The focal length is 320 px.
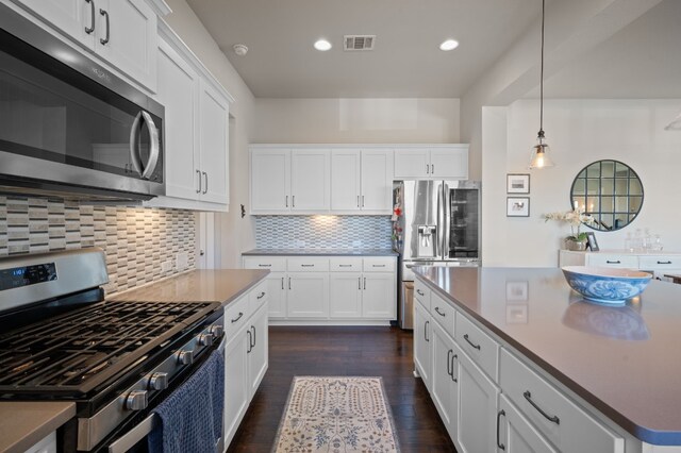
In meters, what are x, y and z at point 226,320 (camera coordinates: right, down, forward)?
(-0.59, 0.49, 1.63)

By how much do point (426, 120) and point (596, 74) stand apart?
1.93 m

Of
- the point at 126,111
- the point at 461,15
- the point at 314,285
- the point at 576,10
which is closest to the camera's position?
the point at 126,111

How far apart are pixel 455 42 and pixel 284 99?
236 centimetres

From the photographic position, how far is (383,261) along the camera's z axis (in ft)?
12.8

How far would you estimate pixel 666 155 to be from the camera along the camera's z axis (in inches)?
174

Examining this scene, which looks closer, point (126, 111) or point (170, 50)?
point (126, 111)

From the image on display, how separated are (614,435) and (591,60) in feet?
13.0

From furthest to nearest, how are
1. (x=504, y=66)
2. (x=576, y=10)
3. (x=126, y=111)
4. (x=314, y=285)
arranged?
(x=314, y=285) > (x=504, y=66) > (x=576, y=10) > (x=126, y=111)

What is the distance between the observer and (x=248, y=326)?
202cm

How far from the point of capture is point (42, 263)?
1188mm

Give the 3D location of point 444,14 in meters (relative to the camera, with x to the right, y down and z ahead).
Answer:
(0.86, -1.75, 2.61)

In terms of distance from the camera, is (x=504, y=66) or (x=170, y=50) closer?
(x=170, y=50)

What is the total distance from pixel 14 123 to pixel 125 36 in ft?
2.19

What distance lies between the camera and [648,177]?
14.5ft

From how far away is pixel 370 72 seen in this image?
143 inches

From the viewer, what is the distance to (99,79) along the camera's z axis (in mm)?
1055

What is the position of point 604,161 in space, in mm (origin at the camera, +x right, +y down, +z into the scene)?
(3699, -915, 4426)

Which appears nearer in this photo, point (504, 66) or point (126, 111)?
point (126, 111)

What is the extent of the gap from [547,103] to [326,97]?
3083 mm

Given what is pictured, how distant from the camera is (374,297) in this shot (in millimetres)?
3900

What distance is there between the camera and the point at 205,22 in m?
2.71

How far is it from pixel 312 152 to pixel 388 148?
39.5 inches
